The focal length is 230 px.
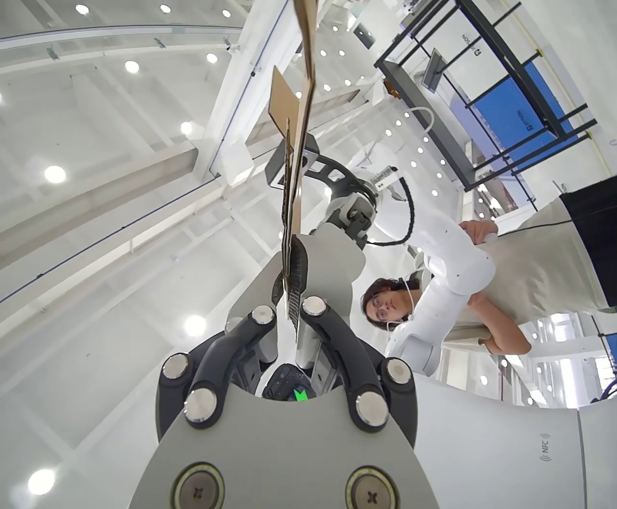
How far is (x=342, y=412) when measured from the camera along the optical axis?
0.191ft

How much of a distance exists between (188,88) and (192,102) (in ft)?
0.962

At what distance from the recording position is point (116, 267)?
9.589ft

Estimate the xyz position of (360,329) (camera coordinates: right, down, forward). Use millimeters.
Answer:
(1054, 1441, 3884)

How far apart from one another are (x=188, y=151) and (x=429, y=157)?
549.5cm

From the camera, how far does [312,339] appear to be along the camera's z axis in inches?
3.35

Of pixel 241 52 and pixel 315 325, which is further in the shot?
pixel 241 52

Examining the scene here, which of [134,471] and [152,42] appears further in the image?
[152,42]

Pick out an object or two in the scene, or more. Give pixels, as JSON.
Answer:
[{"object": "carton", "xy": [298, 144]}]

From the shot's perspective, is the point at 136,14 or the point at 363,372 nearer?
the point at 363,372

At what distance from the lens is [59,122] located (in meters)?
2.722

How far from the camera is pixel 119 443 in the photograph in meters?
2.375

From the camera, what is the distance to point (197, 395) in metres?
0.059

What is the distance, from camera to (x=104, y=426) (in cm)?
235.9

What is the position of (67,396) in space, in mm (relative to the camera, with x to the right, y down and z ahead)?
(-2523, 1664, 2311)

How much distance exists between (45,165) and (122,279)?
5.381 ft

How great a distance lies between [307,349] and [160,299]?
3514 millimetres

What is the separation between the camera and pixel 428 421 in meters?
0.350
